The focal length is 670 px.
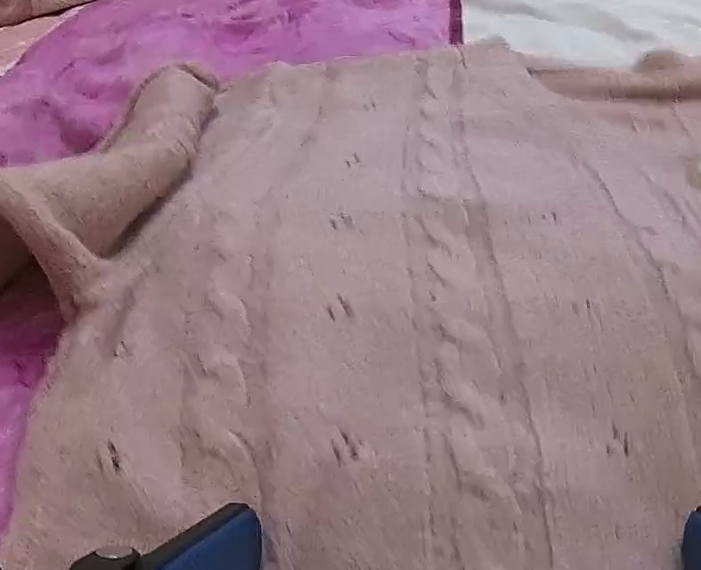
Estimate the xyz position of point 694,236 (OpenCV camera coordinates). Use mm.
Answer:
(114, -19, 203)

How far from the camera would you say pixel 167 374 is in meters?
0.194

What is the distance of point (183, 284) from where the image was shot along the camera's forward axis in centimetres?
22.3

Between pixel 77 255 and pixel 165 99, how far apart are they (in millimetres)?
110

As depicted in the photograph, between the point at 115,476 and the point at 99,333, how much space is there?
48 millimetres

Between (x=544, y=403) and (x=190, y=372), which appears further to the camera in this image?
(x=190, y=372)

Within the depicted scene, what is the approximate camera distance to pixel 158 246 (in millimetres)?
240

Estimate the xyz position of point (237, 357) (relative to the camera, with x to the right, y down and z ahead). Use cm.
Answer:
(-3.4, 2.1, 19.4)

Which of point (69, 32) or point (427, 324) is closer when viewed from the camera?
point (427, 324)

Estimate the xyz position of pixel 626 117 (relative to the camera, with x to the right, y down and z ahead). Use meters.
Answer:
(0.127, -0.082, 0.289)

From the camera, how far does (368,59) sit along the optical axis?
0.359 meters

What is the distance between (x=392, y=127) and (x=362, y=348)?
14.0 centimetres

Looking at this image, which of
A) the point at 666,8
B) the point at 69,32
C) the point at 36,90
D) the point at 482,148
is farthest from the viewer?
the point at 69,32

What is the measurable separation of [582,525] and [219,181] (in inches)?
7.75

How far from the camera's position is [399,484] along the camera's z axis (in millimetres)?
156

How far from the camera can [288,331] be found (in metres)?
0.198

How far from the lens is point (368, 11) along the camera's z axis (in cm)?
46.8

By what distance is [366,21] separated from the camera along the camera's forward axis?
1.469ft

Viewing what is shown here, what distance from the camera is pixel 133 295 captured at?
0.221 meters

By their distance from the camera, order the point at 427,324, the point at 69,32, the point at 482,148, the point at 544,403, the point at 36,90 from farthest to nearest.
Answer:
the point at 69,32
the point at 36,90
the point at 482,148
the point at 427,324
the point at 544,403

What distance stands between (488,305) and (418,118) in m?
0.137

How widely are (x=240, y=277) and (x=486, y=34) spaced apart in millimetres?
268

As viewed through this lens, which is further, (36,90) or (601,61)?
(36,90)
